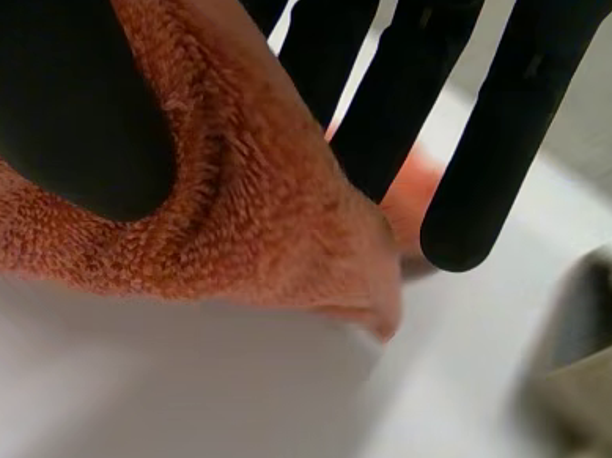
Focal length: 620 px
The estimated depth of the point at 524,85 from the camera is 0.135 meters.
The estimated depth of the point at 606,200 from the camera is 0.546 meters.
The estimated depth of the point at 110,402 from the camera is 0.157 meters.
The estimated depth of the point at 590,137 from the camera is 0.538 meters.
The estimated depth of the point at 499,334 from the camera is 0.269 meters.
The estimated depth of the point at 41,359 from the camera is 0.156 meters.
